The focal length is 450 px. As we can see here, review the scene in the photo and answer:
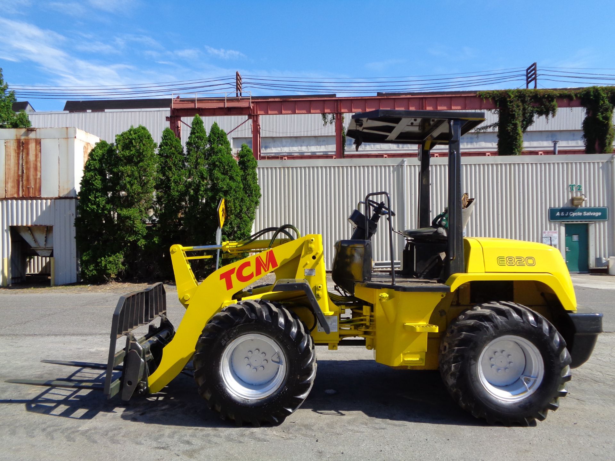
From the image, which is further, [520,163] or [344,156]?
[344,156]

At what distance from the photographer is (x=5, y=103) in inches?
925

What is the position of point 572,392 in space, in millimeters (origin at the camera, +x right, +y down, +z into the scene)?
(2837, 1737, 4840)

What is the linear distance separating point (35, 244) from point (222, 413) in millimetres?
14075

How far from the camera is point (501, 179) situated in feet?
55.2

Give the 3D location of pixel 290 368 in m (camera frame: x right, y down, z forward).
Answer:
(-0.15, 1.20, 3.91)

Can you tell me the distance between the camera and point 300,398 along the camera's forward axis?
391 cm

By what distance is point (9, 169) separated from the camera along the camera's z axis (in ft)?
49.7

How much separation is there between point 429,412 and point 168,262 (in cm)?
1227

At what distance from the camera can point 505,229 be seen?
16.8m

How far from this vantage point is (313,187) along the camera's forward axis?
16.8 metres

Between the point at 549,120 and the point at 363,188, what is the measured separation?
26132 millimetres

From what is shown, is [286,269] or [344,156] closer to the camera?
[286,269]

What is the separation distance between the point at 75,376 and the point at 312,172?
492 inches

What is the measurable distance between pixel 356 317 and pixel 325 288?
0.67 meters

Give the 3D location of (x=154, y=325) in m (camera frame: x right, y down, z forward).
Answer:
(-1.72, 1.06, 5.07)

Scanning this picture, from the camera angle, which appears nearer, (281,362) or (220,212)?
(281,362)

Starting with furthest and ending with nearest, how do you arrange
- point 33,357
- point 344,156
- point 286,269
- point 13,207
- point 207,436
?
1. point 344,156
2. point 13,207
3. point 33,357
4. point 286,269
5. point 207,436

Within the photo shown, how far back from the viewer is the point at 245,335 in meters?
3.97

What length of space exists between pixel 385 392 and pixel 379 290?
4.37 feet

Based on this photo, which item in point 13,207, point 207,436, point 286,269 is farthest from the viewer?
point 13,207

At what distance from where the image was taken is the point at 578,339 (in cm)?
425

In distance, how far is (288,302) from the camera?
452cm
